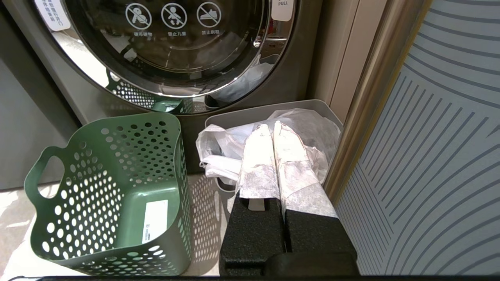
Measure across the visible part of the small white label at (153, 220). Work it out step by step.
Real span ≈ 7.3 cm
Endpoints: (144, 220), (166, 222)
Span in the image = √((166 − 144)² + (222 − 220)²) = 22 px
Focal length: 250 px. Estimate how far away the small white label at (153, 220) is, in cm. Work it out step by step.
Depth = focal length × real span / span in the image = 250 × 7.3 / 22 = 83.0 cm
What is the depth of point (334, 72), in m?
0.670
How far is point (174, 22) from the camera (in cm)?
54.6
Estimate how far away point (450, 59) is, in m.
0.231
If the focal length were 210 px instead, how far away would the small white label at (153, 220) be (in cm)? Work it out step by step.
Depth = focal length × real span / span in the image = 210 × 7.3 / 22 = 69.7 cm
